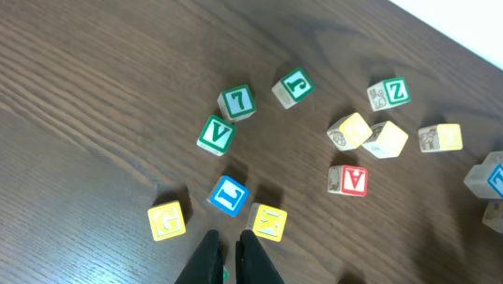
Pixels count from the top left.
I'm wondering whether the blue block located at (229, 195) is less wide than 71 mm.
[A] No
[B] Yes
[B]
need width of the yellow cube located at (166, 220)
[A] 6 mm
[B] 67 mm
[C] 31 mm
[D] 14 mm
[C]
